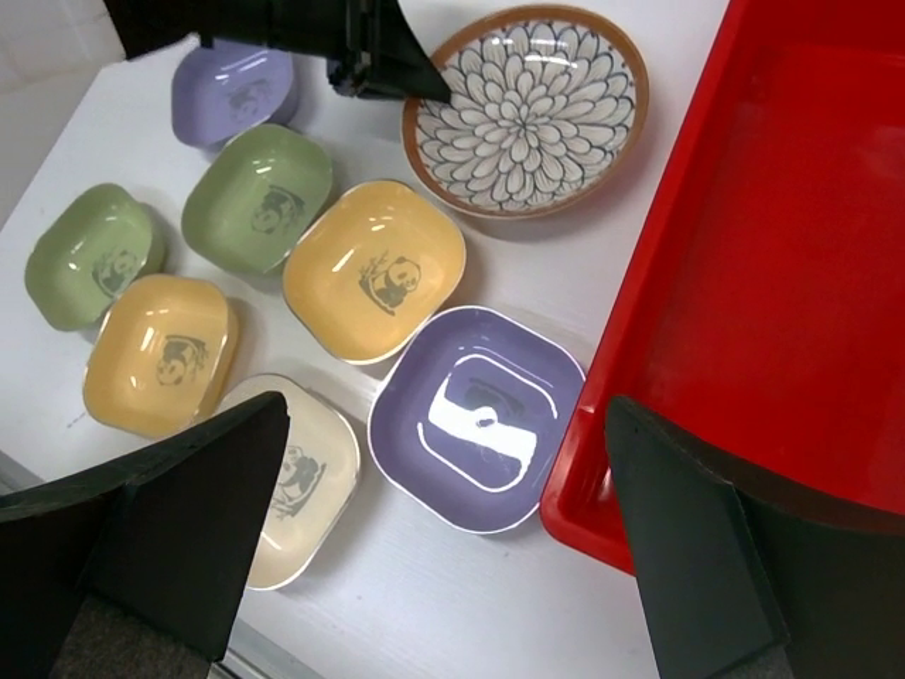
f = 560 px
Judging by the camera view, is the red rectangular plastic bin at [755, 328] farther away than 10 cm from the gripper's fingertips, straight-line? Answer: yes
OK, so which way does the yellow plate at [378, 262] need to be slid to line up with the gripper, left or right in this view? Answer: right
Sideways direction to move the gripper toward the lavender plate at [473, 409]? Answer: right
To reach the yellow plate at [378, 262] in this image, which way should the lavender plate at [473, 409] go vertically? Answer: up
